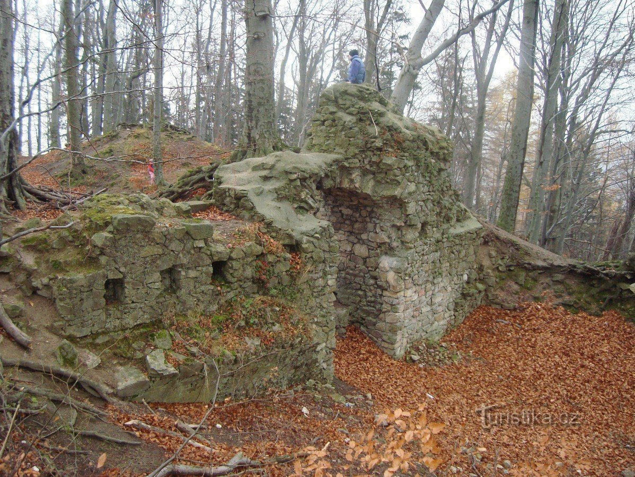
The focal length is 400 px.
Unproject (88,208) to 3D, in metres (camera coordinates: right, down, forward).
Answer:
(-2.85, -0.37, 4.95)

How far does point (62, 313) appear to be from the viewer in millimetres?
4023

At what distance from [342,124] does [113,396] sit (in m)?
6.11

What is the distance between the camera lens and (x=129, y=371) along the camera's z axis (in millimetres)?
4023

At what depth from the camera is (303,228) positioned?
6.29 metres

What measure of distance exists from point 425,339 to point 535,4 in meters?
10.3

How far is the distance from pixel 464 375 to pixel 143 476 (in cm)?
660

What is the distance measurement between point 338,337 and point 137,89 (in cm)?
592

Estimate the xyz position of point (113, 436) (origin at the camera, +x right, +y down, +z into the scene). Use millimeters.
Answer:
(-1657, 1608, 3232)

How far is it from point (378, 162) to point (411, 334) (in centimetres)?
369

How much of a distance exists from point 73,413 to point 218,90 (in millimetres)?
19526

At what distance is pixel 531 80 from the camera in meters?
12.0

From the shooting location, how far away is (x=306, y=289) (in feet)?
20.2

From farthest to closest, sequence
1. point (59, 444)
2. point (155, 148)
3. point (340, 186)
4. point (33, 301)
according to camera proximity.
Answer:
point (155, 148)
point (340, 186)
point (33, 301)
point (59, 444)

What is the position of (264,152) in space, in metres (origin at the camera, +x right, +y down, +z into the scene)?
(-1.23, -2.01, 9.25)

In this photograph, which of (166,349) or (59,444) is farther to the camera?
(166,349)

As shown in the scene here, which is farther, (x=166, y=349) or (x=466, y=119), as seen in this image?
(x=466, y=119)

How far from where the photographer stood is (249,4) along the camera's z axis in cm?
898

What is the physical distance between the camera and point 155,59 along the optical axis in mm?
10781

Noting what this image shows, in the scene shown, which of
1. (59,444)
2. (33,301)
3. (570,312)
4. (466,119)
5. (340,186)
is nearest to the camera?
(59,444)

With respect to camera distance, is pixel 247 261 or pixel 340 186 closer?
pixel 247 261

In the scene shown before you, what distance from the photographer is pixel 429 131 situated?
361 inches

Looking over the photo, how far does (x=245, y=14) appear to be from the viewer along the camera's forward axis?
9.12m
